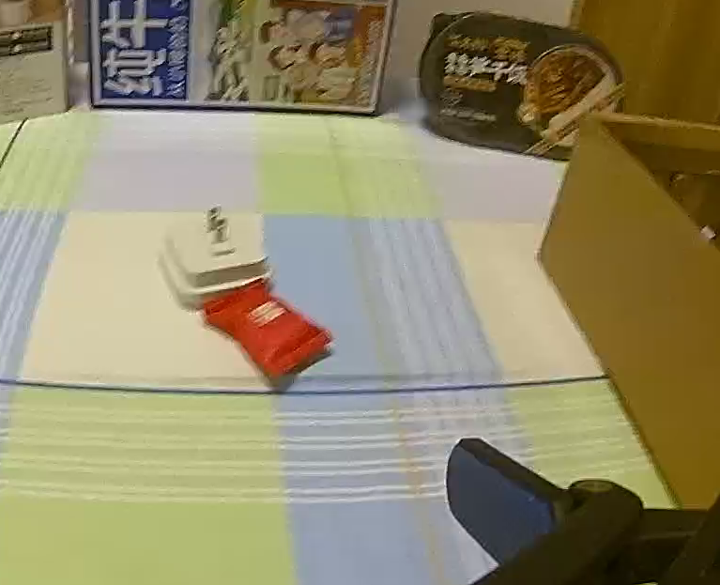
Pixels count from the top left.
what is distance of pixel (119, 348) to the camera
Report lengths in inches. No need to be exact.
15 in

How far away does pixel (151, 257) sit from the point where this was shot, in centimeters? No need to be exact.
46 cm

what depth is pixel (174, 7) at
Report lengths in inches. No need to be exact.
22 in

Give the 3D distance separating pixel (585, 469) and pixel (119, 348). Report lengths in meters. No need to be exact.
0.28 m

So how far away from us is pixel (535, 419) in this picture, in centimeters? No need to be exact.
41 cm

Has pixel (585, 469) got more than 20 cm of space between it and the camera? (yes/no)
yes

